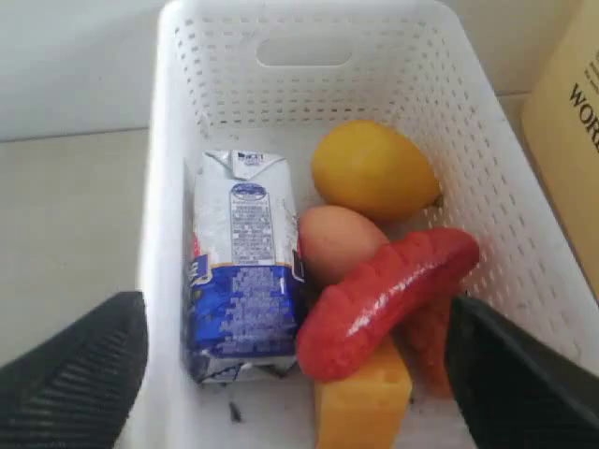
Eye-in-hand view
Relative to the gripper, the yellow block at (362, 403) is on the right.
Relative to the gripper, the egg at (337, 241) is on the right.
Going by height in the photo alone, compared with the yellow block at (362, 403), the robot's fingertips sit higher.
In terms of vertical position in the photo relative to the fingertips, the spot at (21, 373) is further down.
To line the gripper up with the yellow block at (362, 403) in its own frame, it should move 0.9 in to the right and 2.2 in down.
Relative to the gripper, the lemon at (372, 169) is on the right.
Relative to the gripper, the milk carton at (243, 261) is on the left.
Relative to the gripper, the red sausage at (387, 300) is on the right.
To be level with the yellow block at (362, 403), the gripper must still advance 1.2 in.
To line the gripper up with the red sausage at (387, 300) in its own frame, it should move 1.3 in to the right and 0.9 in down.
